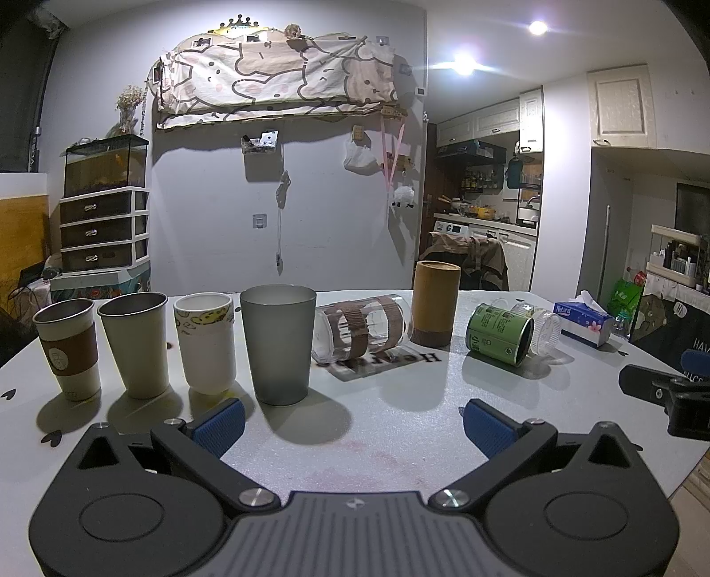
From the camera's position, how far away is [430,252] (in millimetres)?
1411

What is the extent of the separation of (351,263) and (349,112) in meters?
0.62

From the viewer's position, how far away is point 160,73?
0.84m

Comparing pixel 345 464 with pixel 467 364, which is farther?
pixel 467 364

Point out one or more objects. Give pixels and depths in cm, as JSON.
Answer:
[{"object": "green cup", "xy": [502, 334], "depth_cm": 42.0}, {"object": "brown bamboo cup", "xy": [435, 302], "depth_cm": 47.6}, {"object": "grey cup", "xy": [278, 344], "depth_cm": 30.7}, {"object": "patterned white cup", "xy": [205, 343], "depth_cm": 30.4}, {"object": "blue tissue box", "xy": [583, 321], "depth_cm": 52.1}, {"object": "beige cup", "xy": [135, 344], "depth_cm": 28.3}]

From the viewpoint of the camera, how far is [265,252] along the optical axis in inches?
49.88

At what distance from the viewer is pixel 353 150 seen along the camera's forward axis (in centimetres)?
118.9

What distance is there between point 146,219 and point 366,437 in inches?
49.03

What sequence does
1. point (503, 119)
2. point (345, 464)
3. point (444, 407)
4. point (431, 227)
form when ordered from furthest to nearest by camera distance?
point (431, 227)
point (503, 119)
point (444, 407)
point (345, 464)

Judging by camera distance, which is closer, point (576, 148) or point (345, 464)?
point (345, 464)

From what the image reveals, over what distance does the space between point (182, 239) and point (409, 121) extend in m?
1.05

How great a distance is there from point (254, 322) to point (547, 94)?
2.39 m

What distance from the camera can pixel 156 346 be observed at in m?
0.30

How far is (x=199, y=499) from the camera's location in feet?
0.18

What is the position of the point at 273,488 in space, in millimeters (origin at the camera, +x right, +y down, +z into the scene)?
(-62, 125, 227)

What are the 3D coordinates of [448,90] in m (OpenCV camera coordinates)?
(0.759, -1.872, 2.086)

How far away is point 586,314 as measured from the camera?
518 millimetres

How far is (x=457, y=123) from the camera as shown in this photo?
2.75 metres
